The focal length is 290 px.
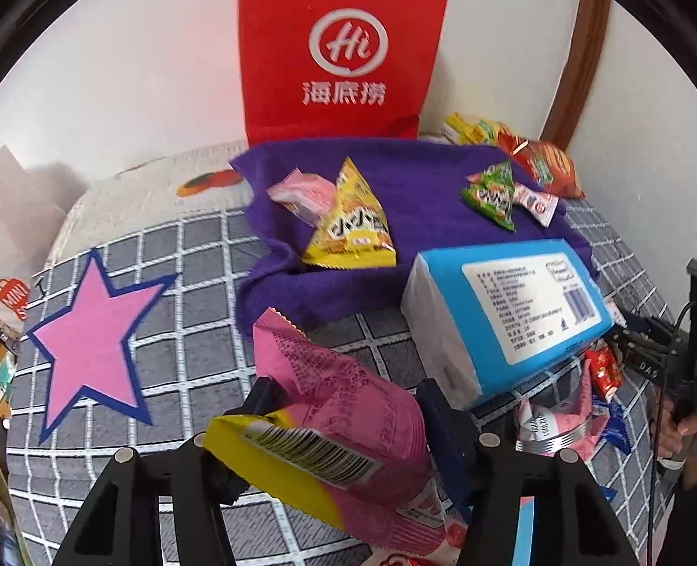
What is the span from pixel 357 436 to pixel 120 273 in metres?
0.250

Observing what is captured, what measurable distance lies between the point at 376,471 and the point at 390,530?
0.027 m

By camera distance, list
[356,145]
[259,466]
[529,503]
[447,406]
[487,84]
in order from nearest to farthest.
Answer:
[259,466] < [447,406] < [529,503] < [356,145] < [487,84]

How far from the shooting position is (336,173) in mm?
303

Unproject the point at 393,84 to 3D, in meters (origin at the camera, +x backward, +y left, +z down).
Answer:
(-0.281, -0.053, -0.238)

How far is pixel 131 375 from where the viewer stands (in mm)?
152

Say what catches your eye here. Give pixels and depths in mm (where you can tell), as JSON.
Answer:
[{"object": "pink bag", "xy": [351, 405], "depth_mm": 79}, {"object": "big pink star", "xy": [92, 330]}]

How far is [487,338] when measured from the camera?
133mm

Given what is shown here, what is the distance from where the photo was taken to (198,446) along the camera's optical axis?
66mm

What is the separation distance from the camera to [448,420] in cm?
8.1

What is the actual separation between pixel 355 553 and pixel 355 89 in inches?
16.02

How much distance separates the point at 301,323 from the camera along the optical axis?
0.601ft

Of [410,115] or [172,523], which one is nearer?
[172,523]

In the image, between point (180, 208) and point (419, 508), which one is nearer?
point (419, 508)

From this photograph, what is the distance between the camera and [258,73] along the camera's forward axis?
23.2 centimetres

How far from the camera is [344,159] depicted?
308 millimetres

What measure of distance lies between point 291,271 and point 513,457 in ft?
0.484

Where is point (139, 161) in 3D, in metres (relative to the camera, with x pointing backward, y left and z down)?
(-0.328, 0.318, -0.197)
